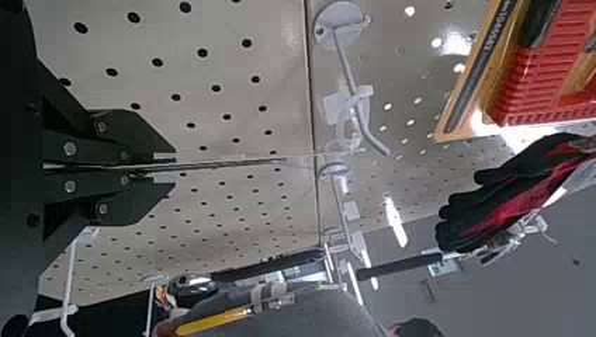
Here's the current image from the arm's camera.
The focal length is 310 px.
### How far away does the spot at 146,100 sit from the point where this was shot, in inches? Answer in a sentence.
The spot at 146,100 appears at a camera distance of 8.4 in.

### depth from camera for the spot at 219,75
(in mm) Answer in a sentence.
The estimated depth of the spot at 219,75 from the camera is 211 mm.

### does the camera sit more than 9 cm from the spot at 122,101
Yes

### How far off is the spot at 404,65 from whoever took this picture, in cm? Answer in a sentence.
Measured from the camera, the spot at 404,65 is 24.1 cm away.

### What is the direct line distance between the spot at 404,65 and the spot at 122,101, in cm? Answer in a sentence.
The actual distance between the spot at 404,65 and the spot at 122,101 is close to 21.0 cm.

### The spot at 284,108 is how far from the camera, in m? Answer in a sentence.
The camera is separated from the spot at 284,108 by 0.250 m.

